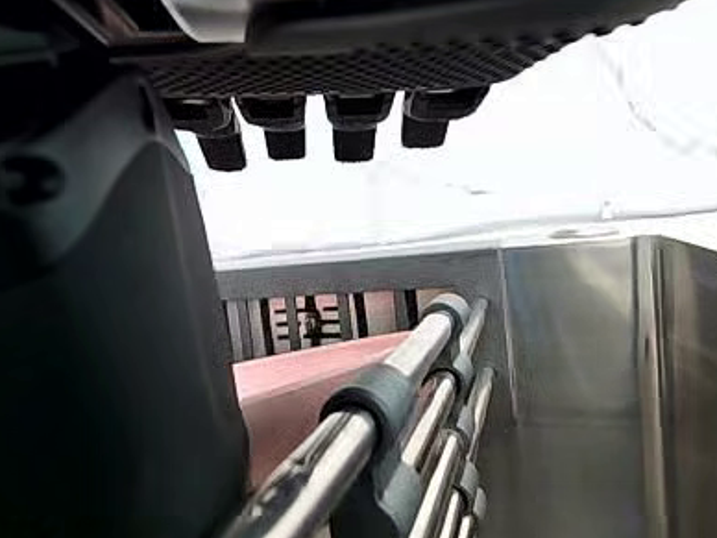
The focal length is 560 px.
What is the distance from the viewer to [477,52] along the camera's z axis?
0.225ft

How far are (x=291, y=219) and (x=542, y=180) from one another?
0.585 feet

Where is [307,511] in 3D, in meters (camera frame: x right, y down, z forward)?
(-0.006, 0.030, 0.069)

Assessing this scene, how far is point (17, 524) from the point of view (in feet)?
0.162

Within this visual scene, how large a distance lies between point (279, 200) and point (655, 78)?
25.6 centimetres

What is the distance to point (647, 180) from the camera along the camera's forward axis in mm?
356

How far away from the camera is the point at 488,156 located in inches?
14.95

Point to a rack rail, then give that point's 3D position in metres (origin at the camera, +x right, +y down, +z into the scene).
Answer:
[339,470], at (-0.003, 0.028, 0.078)

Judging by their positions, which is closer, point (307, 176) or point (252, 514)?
point (252, 514)

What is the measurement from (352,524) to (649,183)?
33.2 centimetres

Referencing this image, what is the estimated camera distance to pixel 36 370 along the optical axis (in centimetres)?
4.7

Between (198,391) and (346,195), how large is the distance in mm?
353

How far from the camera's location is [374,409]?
0.090 meters

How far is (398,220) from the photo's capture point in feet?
1.315

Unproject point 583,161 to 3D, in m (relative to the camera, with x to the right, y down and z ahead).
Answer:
(0.141, -0.068, 0.365)

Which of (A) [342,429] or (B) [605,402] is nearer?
(A) [342,429]

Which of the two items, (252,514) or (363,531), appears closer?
(252,514)

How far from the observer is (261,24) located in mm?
59
